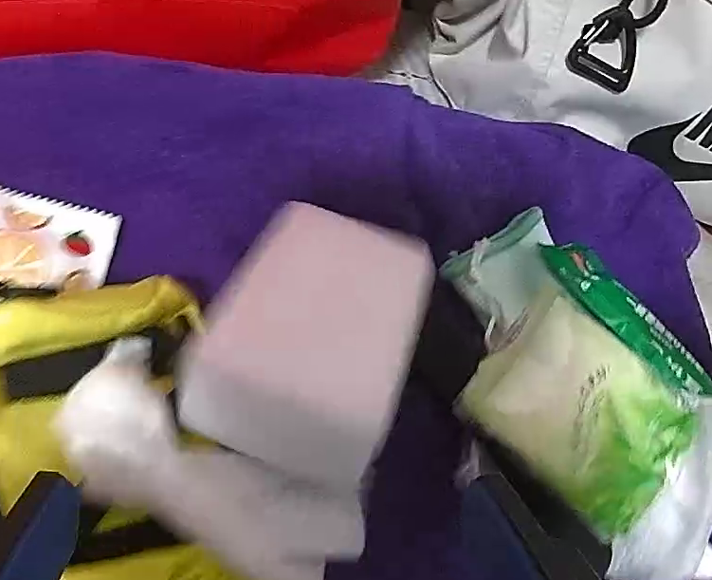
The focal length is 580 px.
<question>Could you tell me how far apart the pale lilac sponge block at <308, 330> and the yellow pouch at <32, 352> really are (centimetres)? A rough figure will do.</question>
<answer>Just about 7 centimetres.</answer>
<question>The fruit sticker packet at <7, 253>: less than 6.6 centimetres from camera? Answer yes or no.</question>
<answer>No</answer>
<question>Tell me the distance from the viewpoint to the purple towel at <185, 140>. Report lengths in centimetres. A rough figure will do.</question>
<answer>About 20 centimetres from the camera.</answer>
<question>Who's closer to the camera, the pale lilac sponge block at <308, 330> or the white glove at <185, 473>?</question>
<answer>The white glove is in front.</answer>
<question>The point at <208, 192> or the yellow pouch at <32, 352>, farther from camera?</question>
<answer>The point at <208, 192> is further.</answer>
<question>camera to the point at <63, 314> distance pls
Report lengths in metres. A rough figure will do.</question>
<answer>The point at <63, 314> sits about 0.14 metres away.</answer>
